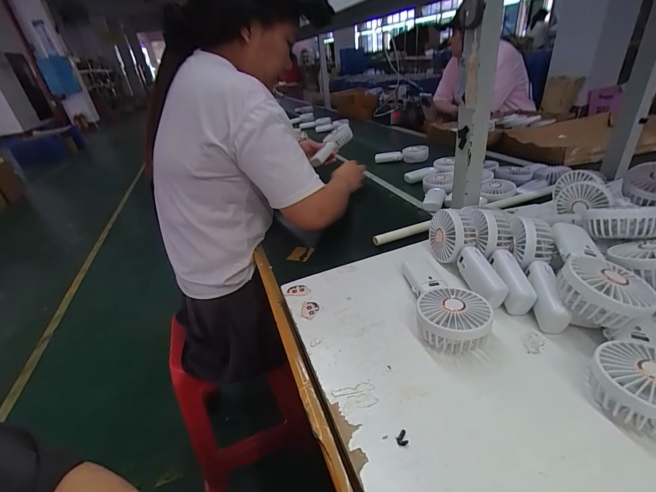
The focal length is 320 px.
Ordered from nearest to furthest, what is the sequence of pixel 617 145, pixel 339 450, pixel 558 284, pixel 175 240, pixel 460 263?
1. pixel 339 450
2. pixel 558 284
3. pixel 460 263
4. pixel 175 240
5. pixel 617 145

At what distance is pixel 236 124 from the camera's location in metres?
0.576

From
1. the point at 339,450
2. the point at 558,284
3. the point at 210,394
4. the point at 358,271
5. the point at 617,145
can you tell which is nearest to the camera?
the point at 339,450

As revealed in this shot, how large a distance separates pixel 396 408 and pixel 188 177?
0.542m

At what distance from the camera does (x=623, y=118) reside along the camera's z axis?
0.733 metres

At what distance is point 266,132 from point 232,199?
0.167 m

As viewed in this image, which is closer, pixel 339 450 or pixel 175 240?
pixel 339 450

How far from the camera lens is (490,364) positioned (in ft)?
1.212

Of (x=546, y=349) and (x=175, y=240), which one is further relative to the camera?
(x=175, y=240)

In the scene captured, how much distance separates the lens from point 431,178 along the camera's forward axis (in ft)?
2.875

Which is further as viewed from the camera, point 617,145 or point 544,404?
point 617,145

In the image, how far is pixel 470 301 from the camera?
393 mm

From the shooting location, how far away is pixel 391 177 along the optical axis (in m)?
1.207

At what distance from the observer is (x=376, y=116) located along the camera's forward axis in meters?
1.928

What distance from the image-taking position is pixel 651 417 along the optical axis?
0.273 metres

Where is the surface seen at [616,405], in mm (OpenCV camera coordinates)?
(267, 147, 296)

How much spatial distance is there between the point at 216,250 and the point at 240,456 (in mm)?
648

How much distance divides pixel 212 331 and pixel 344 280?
1.344 feet

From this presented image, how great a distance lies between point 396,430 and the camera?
314mm

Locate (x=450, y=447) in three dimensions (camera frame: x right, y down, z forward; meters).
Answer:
(0.113, 0.186, 0.296)

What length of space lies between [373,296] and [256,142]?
34.7cm

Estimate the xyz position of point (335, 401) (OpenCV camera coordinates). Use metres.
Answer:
(0.008, 0.169, 0.348)

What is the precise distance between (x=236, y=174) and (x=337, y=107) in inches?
87.95
